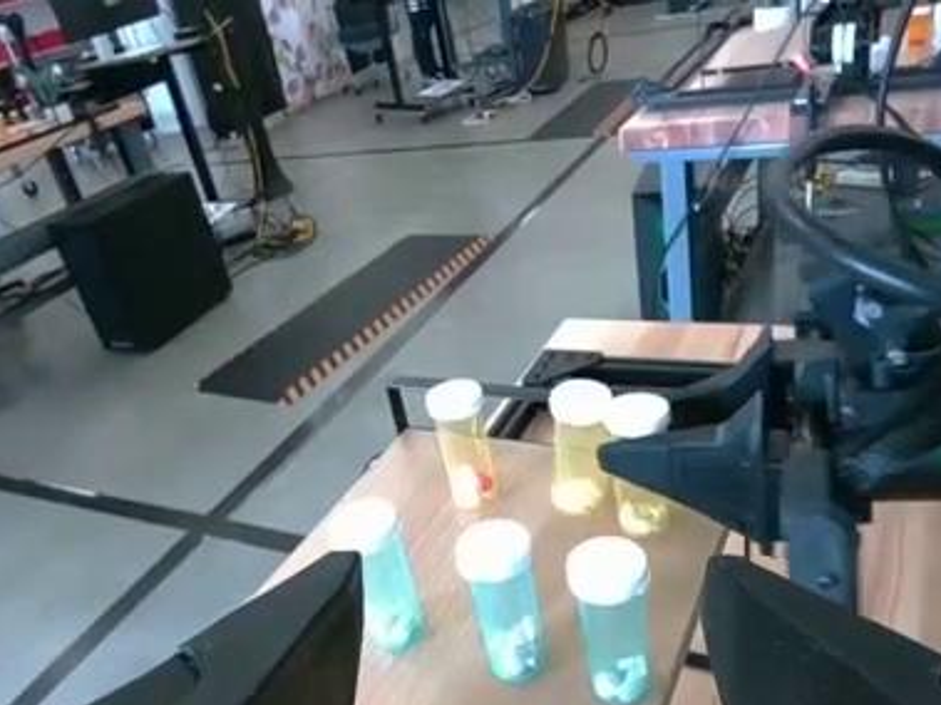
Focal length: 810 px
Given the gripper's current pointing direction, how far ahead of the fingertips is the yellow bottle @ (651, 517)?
23.5 centimeters
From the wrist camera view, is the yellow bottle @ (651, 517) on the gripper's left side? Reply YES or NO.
NO
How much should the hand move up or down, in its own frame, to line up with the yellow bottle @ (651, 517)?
down: 9.5 centimeters
